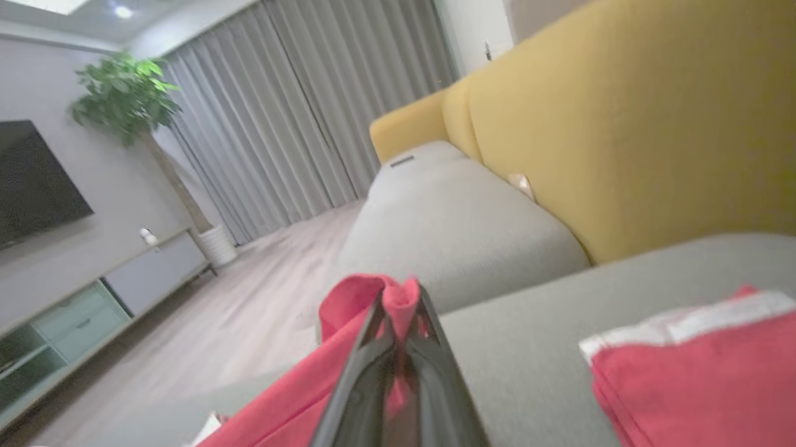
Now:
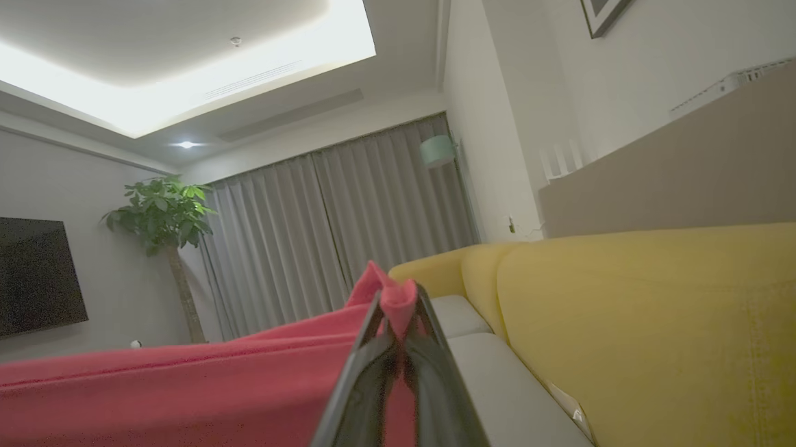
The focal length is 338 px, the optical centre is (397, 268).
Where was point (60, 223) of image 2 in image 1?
[29, 123]
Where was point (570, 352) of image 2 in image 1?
[517, 134]
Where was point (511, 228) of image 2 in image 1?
[488, 56]
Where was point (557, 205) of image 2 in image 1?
[526, 13]
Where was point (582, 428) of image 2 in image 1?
[527, 193]
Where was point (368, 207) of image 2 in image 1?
[338, 58]
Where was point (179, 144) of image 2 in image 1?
[115, 13]
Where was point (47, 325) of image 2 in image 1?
[60, 222]
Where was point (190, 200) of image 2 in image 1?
[147, 77]
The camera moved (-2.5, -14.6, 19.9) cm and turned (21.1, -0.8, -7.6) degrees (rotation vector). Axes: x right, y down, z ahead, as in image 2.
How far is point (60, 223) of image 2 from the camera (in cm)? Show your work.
Match in image 1: (29, 123)
Lens distortion: too large to triangulate
Estimated depth ~ 224.5 cm
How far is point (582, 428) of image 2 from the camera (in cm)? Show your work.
Match in image 1: (527, 193)
Lens distortion: small
Without the rotation = (527, 193) rotated by (-21.1, 0.8, 7.6) degrees = (532, 337)
Disparity in y = 337 - 428 = -91 px
Pixels from centre = 337 - 268 = 69 px
Depth = (focal length * move down - pixels from centre * move ahead) / disparity = (338 * (-14.6) - 69 * 19.9) / (-91) = (-4934.8 - 1373.1) / (-91) = -6307.9 / (-91) = 69.3 cm
